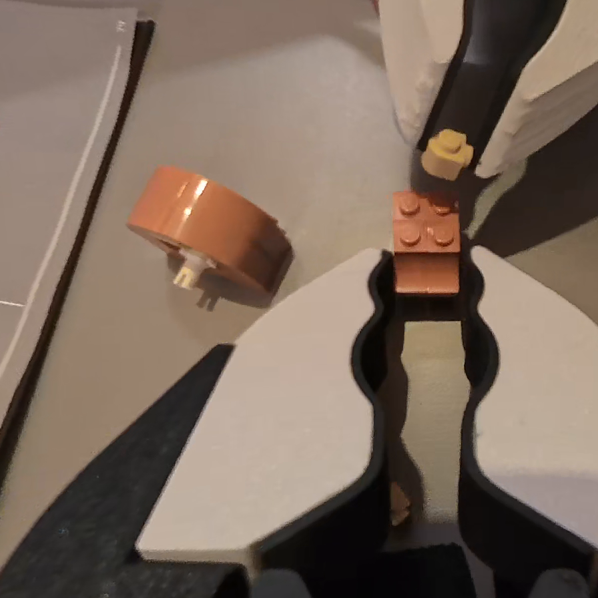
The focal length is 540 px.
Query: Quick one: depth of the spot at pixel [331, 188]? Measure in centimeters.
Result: About 15.9 cm
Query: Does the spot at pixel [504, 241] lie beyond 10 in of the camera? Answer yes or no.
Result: No
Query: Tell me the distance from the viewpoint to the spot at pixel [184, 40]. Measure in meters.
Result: About 0.183 m
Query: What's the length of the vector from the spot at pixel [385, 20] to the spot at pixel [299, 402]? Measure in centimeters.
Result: About 7.5 cm
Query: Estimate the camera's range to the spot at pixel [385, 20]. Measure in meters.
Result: About 0.104 m
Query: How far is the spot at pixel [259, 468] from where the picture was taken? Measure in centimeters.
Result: About 7.5 cm
